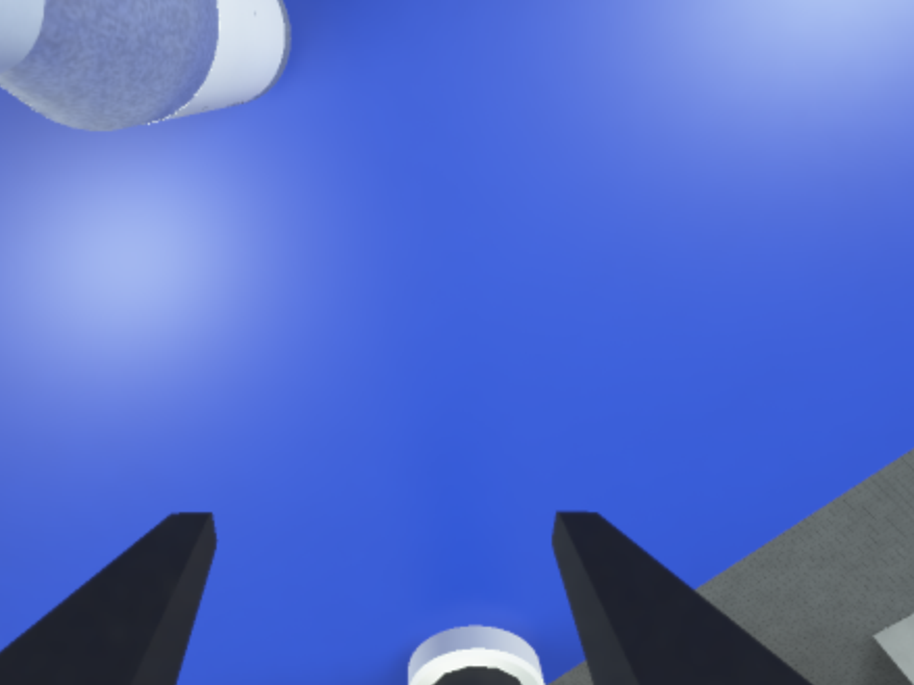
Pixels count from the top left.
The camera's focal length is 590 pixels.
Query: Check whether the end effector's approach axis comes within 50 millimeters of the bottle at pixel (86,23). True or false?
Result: false
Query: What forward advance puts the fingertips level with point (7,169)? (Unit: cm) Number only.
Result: 20.9
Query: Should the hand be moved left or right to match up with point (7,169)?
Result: left
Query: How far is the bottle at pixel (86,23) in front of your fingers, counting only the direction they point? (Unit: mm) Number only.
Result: 55
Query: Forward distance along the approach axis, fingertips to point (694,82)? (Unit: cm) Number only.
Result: 20.0
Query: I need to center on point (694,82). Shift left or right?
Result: right
